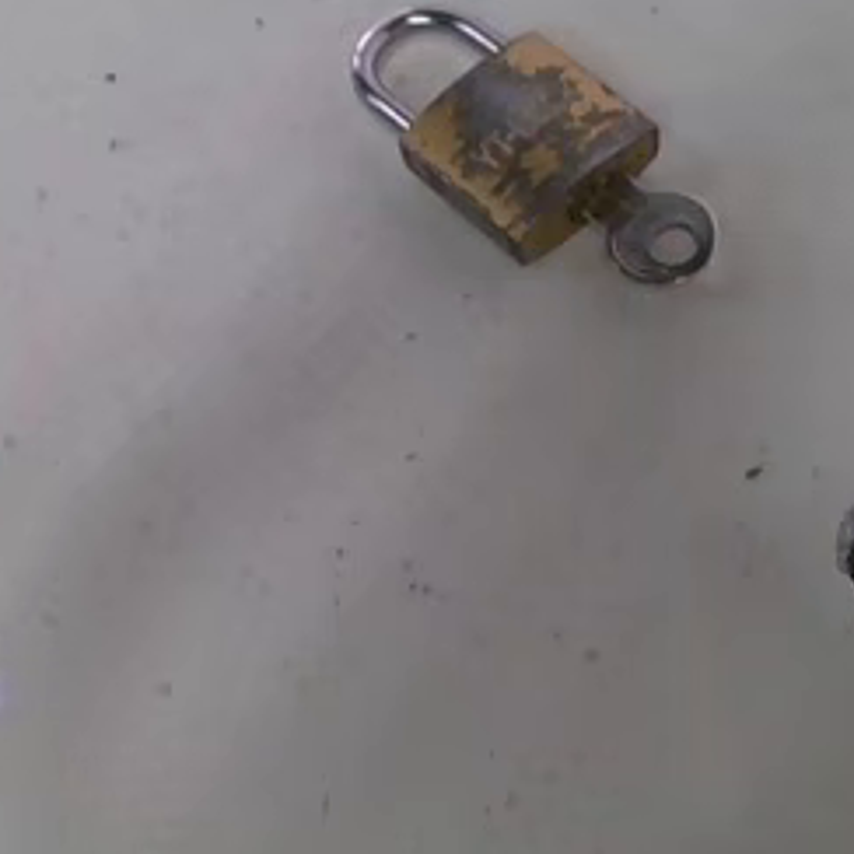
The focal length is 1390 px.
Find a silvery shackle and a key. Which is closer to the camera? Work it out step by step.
Silvery shackle: pixel (400, 54), depth ≈ 17.9 cm
Key: pixel (659, 239), depth ≈ 15.6 cm
Comparison: 15.6 < 17.9
Answer: key
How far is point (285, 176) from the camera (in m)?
0.176
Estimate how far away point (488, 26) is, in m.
0.176
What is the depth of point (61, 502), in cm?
16.6
